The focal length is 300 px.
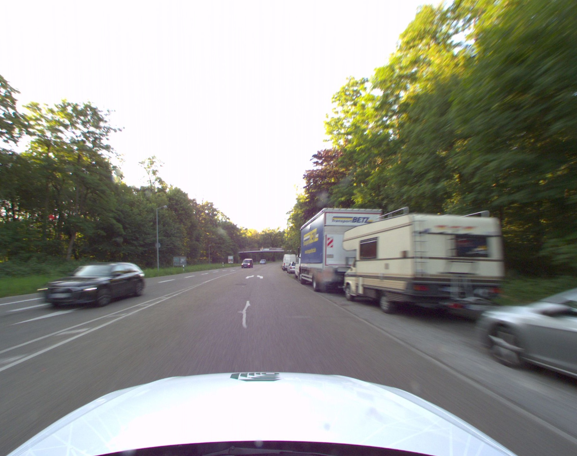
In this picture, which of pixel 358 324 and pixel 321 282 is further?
pixel 321 282

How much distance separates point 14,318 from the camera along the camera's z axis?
22.3 ft

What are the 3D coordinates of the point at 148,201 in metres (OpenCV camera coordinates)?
(-23.98, -4.46, 49.10)

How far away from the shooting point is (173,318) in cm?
730

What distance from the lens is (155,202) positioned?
50.0 metres

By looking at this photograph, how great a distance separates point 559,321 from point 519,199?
7114 millimetres

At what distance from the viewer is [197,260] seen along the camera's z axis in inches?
2796

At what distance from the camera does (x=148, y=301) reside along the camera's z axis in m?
10.1

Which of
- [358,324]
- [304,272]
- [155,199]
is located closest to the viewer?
[358,324]

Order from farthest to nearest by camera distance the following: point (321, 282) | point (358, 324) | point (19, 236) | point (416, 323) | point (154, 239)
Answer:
1. point (154, 239)
2. point (19, 236)
3. point (321, 282)
4. point (416, 323)
5. point (358, 324)

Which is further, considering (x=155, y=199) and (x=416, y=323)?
(x=155, y=199)

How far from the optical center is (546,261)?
1691cm

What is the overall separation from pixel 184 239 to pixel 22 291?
46018 mm

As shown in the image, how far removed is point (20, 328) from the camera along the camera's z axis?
18.8ft

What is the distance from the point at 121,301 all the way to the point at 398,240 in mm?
9512

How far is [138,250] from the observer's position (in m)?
33.1

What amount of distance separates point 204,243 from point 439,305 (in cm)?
6882

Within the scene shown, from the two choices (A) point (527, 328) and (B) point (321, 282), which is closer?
(A) point (527, 328)

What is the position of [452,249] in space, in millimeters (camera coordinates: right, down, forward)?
(3975, 579, 7954)

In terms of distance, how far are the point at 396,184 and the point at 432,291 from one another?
1110 centimetres

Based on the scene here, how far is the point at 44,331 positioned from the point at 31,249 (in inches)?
1196

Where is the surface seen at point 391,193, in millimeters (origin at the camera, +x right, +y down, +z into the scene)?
(5688, -1845, 18173)

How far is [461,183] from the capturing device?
14.5m
